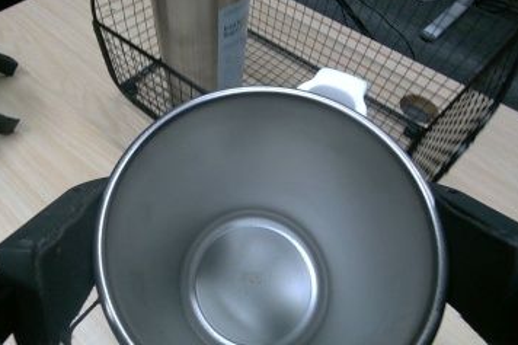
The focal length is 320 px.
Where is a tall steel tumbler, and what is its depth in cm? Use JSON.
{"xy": [200, 21], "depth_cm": 25.2}
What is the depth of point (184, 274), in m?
0.101
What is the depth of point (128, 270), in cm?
8.1
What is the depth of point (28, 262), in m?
0.053
